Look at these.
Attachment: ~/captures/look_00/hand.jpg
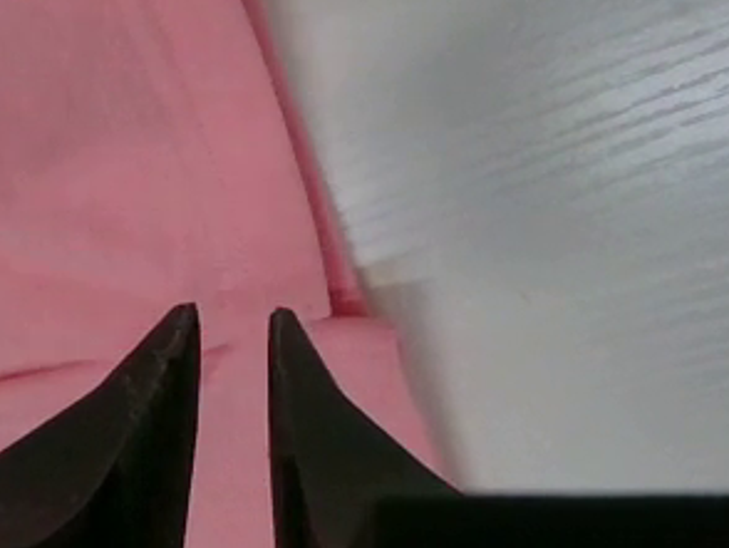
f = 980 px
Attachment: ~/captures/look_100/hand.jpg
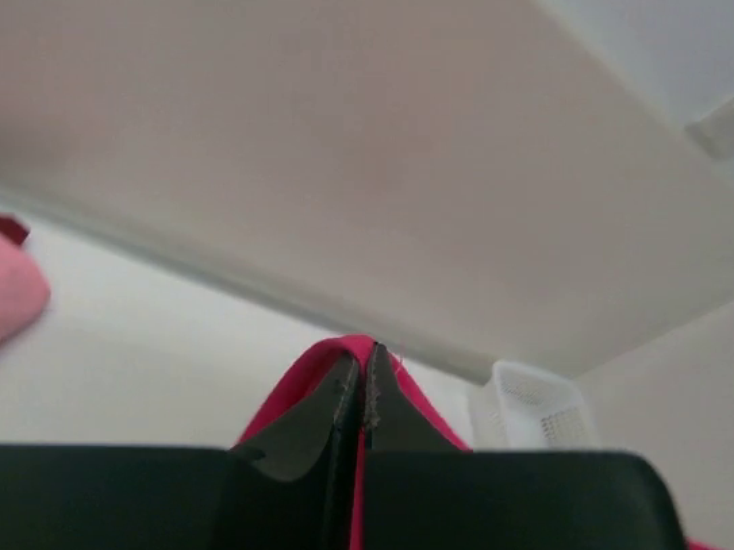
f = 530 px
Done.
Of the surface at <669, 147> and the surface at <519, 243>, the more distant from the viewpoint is the surface at <519, 243>.
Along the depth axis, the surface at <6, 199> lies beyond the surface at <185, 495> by 24.5 in.
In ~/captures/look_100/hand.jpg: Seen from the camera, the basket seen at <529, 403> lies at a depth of 41.2 in.
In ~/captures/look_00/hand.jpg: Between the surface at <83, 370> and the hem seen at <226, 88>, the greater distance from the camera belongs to the surface at <83, 370>.
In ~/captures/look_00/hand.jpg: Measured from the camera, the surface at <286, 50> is 7.6 in away.
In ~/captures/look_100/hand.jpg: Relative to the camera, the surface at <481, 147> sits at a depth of 24.0 in.
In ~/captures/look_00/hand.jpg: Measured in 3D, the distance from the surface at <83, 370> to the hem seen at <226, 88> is 3.2 in.
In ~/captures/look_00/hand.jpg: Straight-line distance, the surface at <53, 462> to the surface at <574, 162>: 5.8 in.
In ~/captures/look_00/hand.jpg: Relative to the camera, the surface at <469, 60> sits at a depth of 7.7 in.
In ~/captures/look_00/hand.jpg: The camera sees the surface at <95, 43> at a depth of 7.5 in.
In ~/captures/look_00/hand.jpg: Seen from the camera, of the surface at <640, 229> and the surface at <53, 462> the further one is the surface at <640, 229>.
